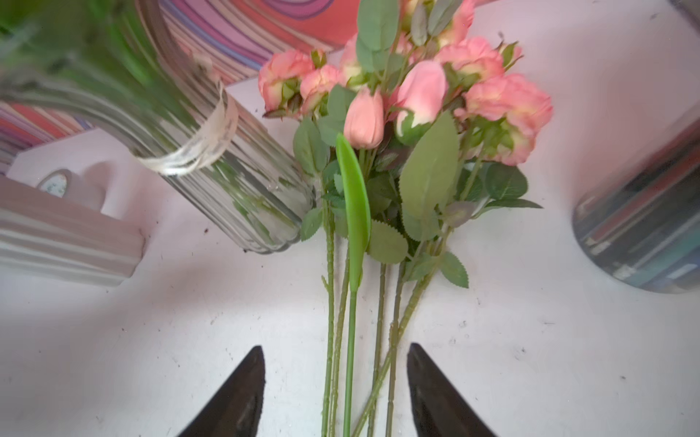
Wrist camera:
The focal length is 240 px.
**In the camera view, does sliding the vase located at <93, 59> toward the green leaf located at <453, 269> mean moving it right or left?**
Right

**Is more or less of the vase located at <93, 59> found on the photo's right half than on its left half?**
Less

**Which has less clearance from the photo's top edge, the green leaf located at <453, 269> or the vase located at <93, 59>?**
The vase

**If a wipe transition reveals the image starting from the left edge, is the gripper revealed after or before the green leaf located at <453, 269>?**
Before

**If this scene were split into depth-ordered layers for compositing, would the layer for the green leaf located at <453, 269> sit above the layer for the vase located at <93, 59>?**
No

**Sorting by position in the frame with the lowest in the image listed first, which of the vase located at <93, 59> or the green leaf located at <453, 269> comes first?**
The green leaf

